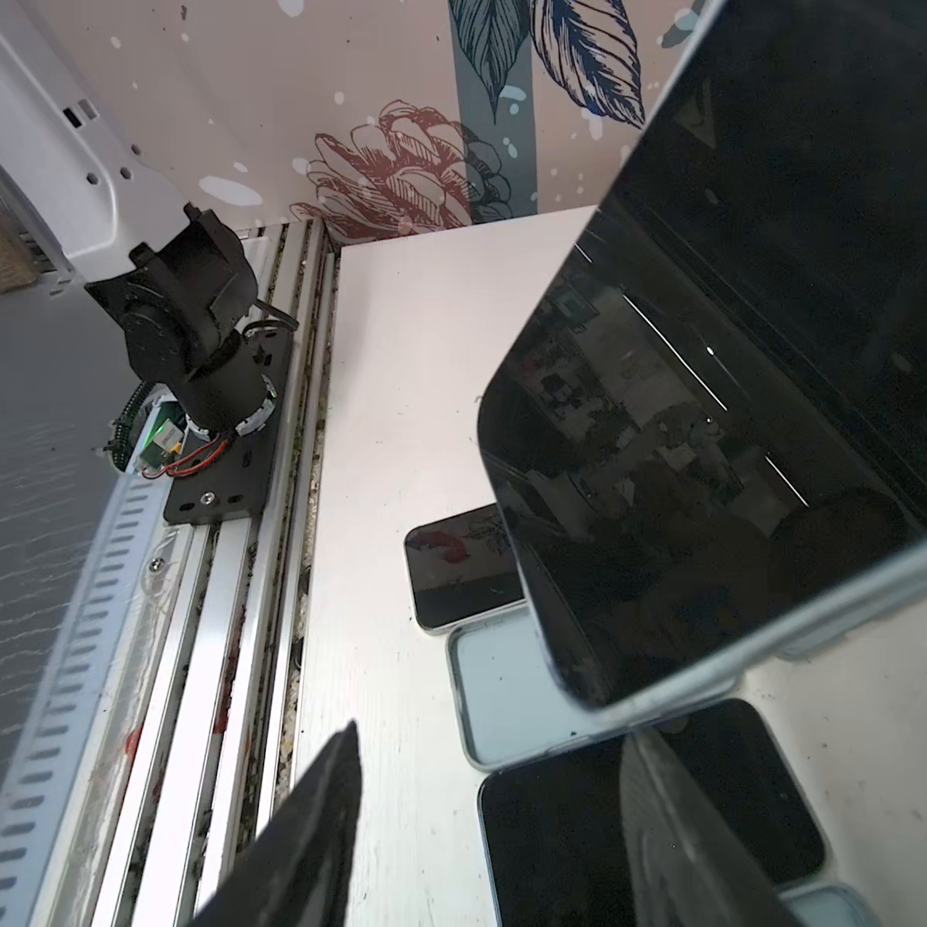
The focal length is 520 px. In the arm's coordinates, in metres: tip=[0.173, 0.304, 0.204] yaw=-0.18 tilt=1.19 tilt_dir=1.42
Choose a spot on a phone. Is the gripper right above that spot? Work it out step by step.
Phone: pixel (549, 806)
Going straight down, the gripper lands at: (519, 867)
Error right in the picture ≈ 0.015 m
Error up in the picture ≈ 0.022 m
Picture right, in the arm's axes = (cos(yaw), sin(yaw)) = (cos(-0.18), sin(-0.18)) = (0.984, -0.179)
Picture up, in the arm's axes = (-sin(yaw), cos(yaw)) = (0.179, 0.984)
Move = error right * picture right + error up * picture up = 0.015 * (0.984, -0.179) + 0.022 * (0.179, 0.984) = (0.019, 0.019) m
Goal = tip + move = (0.173, 0.304) + (0.019, 0.019) = (0.192, 0.323) m
Length of the move = sqrt(0.019^2 + 0.019^2) = 0.027 m
Lined up (within 0.02 m)? 0.027 >= 0.02, so no
